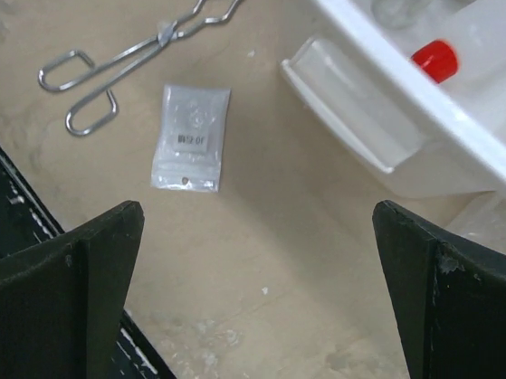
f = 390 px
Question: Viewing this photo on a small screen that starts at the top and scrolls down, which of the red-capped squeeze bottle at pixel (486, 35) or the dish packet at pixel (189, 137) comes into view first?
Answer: the red-capped squeeze bottle

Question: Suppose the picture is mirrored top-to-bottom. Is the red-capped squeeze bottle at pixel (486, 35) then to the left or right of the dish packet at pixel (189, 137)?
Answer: right

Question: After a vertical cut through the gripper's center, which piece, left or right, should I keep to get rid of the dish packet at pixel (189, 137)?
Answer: right

